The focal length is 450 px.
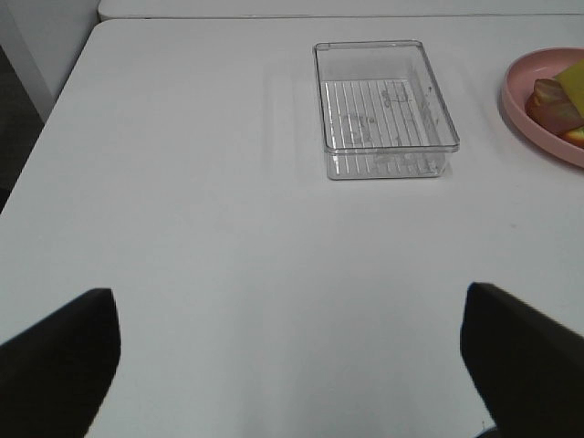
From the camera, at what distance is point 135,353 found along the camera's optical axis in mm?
354

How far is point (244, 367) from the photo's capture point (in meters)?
0.347

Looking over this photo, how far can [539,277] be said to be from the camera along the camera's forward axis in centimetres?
39.9

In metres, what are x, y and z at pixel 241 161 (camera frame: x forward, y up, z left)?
(0.491, 0.041, 0.053)

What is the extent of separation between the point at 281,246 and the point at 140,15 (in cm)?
47.1

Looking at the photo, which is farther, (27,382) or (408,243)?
(408,243)

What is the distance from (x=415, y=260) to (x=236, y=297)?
16.4 centimetres

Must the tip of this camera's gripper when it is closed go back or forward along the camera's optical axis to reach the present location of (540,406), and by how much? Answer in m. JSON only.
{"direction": "back", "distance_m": 0.032}

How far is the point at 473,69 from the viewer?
1.968 feet

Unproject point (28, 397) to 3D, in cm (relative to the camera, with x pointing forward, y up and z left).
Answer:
(8.1, -3.5, 4.7)

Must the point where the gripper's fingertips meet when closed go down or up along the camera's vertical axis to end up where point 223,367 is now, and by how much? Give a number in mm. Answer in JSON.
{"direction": "down", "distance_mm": 97}

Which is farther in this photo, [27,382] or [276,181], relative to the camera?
[276,181]

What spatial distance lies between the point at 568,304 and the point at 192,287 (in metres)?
0.319

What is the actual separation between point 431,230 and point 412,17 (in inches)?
15.65

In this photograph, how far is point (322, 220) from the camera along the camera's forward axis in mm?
441

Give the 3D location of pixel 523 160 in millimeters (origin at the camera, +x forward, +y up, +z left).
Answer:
(495, 42, -254)

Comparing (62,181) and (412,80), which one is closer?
(62,181)

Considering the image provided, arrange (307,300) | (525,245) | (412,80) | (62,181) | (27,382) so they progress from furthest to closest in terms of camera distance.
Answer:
(412,80)
(62,181)
(525,245)
(307,300)
(27,382)

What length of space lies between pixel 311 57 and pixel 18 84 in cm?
38.9

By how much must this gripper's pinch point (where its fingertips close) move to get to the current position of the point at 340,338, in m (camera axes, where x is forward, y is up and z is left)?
(0.241, -0.080, -0.041)

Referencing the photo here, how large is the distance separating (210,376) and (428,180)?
0.290 m

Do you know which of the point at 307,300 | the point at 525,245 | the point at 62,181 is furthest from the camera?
the point at 62,181

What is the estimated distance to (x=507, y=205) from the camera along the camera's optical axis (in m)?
0.453

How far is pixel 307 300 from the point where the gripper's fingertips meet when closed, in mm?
269

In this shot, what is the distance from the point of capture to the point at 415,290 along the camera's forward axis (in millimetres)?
390

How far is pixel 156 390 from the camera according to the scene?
336 millimetres

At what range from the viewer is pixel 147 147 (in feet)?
1.654
